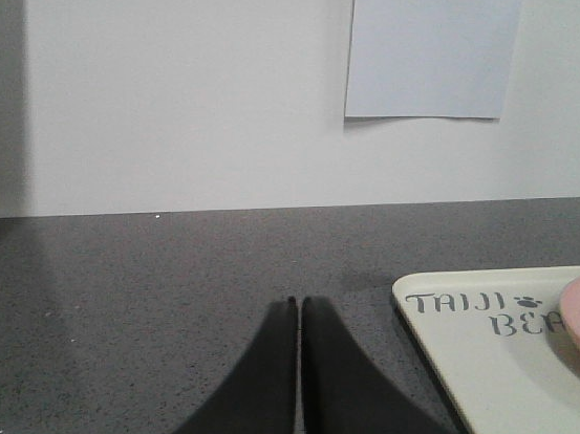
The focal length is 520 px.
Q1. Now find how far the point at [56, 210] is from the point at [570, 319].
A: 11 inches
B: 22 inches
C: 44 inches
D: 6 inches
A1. B: 22 inches

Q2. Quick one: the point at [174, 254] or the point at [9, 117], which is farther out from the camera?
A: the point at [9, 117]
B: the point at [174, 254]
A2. A: the point at [9, 117]

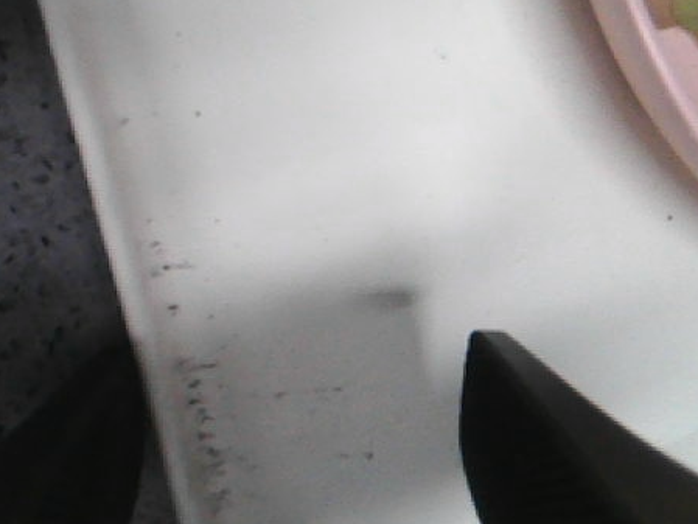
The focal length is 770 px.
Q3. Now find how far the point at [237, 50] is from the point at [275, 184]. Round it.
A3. 1 inch

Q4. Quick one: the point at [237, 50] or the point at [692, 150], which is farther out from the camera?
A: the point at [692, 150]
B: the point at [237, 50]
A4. A: the point at [692, 150]

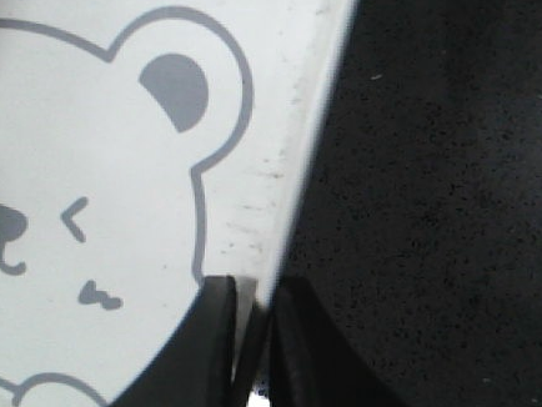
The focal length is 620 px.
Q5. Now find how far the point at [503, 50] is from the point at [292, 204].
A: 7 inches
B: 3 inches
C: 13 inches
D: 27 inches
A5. A: 7 inches

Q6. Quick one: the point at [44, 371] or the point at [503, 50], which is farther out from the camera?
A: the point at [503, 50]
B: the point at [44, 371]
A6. A: the point at [503, 50]

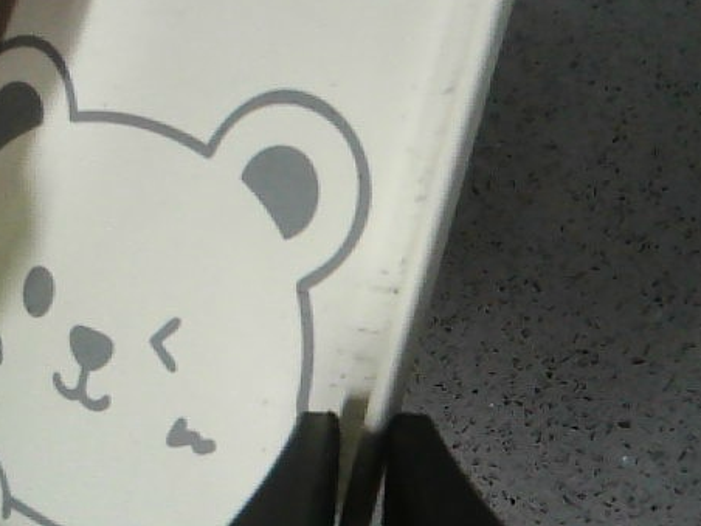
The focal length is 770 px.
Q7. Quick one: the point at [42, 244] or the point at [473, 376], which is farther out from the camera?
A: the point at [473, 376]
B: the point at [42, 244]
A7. A: the point at [473, 376]

